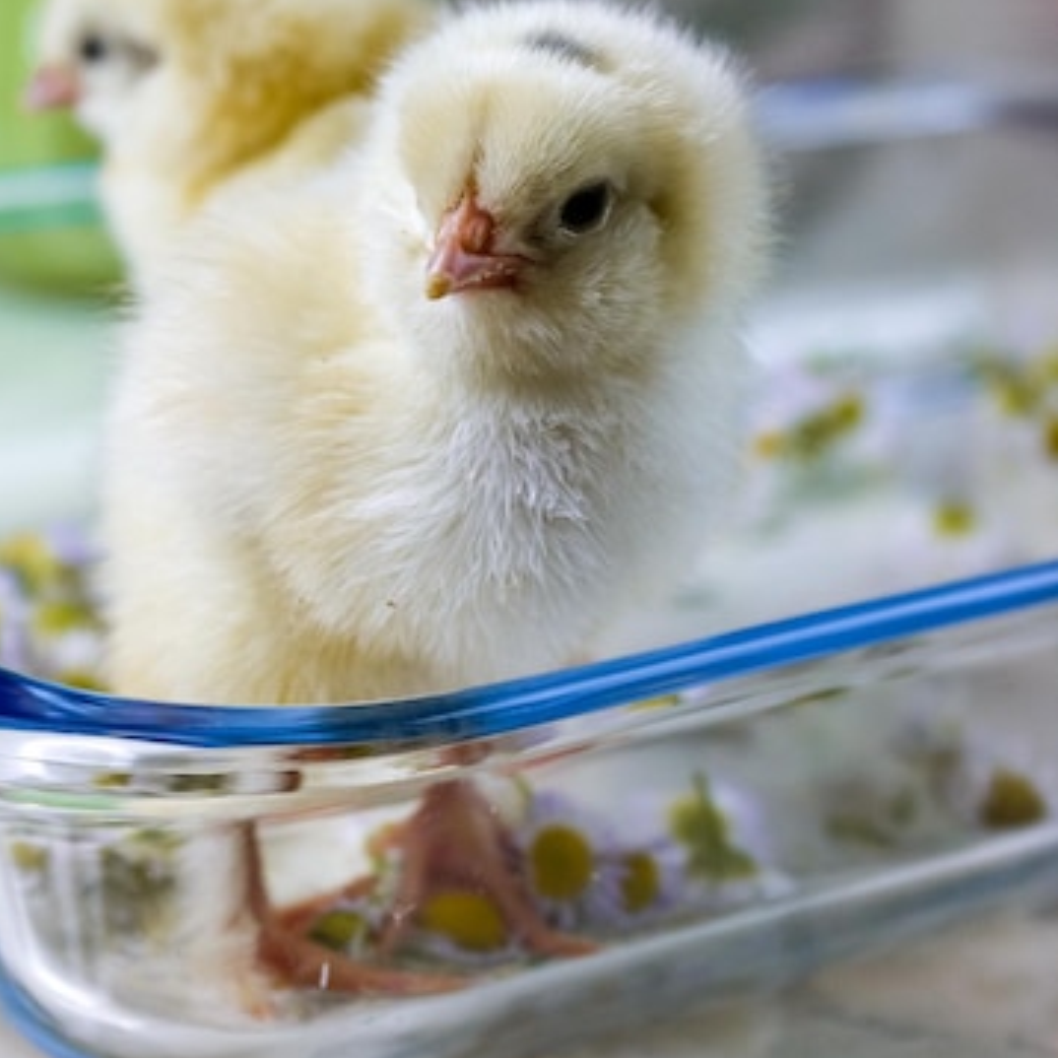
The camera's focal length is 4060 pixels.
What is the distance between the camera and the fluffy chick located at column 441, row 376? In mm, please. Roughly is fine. 438 millimeters
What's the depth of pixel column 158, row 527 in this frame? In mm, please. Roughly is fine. 462 millimeters
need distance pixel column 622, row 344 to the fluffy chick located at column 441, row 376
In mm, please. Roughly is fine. 20 millimeters
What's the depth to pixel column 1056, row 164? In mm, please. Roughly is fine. 742 millimeters
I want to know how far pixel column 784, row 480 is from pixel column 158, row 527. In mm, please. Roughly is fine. 198 millimeters
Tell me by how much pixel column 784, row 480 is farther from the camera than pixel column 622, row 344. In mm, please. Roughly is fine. 204 millimeters
